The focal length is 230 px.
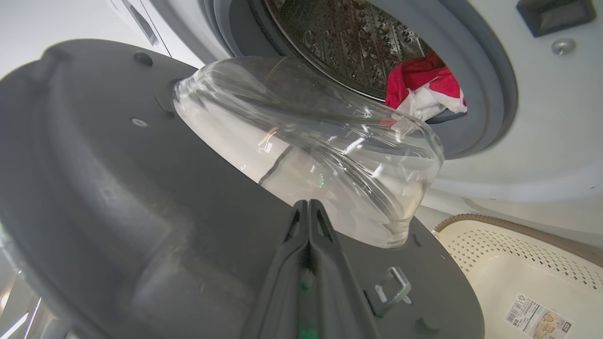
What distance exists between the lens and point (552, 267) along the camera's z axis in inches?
13.19

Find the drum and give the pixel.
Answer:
(348,42)

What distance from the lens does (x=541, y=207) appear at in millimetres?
275

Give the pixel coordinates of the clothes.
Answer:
[419,87]

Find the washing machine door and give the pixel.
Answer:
(94,197)

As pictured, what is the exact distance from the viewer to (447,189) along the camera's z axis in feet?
1.320

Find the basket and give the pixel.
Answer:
[494,249]
